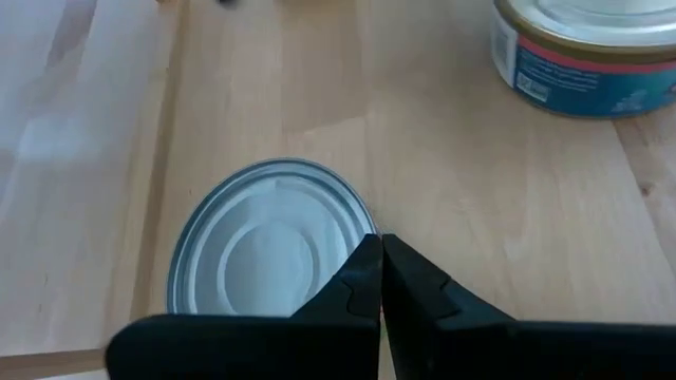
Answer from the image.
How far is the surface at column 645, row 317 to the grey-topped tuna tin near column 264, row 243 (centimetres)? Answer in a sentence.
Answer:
In the real scene, the surface at column 645, row 317 and the grey-topped tuna tin near column 264, row 243 are separated by 12.9 cm, point to point.
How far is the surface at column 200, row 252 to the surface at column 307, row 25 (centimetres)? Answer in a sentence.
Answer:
In the real scene, the surface at column 200, row 252 and the surface at column 307, row 25 are separated by 14.4 cm, point to point.
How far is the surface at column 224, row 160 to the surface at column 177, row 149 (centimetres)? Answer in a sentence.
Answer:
In the real scene, the surface at column 224, row 160 and the surface at column 177, row 149 are separated by 3.7 cm, point to point.
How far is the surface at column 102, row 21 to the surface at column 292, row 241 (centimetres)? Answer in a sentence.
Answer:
In the real scene, the surface at column 102, row 21 and the surface at column 292, row 241 are separated by 29.0 cm, point to point.
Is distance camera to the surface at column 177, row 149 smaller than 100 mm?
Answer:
no
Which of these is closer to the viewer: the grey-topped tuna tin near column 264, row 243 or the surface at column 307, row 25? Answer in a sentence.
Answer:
When the grey-topped tuna tin near column 264, row 243 and the surface at column 307, row 25 are compared by distance to the camera, the closer is the grey-topped tuna tin near column 264, row 243.
